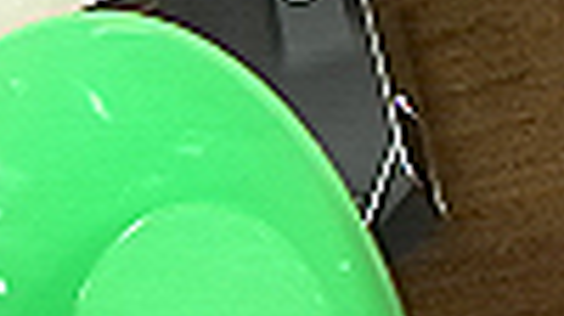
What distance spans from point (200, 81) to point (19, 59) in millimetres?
67

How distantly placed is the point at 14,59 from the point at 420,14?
0.724 metres

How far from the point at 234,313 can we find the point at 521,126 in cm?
65.6

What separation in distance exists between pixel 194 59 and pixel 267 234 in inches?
2.52

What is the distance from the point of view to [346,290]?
139 millimetres

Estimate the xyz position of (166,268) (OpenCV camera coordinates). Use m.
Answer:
(-0.042, 0.040, 0.188)

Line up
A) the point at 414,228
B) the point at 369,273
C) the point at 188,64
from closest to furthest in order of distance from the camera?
the point at 369,273 < the point at 188,64 < the point at 414,228

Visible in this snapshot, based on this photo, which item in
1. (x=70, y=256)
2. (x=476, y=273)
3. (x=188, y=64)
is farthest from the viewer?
(x=476, y=273)

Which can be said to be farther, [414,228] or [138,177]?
[414,228]

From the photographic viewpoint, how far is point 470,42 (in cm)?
76.4

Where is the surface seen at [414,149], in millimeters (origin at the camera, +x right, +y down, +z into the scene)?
(127, -8, 486)

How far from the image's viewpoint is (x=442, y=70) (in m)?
0.769

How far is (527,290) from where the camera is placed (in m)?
0.682

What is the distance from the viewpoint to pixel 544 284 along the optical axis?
659mm

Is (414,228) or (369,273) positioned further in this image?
(414,228)

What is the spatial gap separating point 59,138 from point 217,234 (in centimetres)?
6.5

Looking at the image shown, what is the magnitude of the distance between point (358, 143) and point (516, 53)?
40.0 cm

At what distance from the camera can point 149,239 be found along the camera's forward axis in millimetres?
192

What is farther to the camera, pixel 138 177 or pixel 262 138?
pixel 138 177

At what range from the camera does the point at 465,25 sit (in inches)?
30.42

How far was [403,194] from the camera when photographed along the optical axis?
1.516 feet

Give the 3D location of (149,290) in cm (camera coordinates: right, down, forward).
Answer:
(-4.9, 4.9, 18.8)

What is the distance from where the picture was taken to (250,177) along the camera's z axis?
0.543ft
